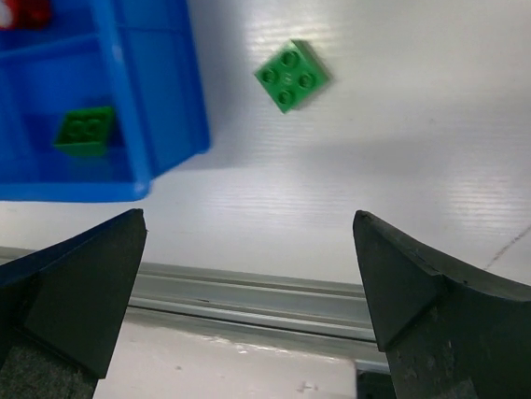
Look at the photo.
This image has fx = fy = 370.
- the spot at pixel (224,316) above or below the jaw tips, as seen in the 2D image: Below.
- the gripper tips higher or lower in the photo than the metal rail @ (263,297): Higher.
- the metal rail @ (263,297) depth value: 12 inches.
